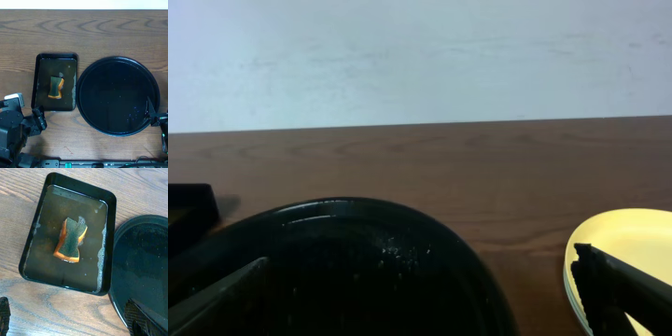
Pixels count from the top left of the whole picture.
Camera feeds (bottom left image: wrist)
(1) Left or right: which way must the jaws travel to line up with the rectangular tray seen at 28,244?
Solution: Left.
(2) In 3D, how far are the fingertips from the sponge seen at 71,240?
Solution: 0.242 meters.
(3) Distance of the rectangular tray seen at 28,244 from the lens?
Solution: 0.315 meters.
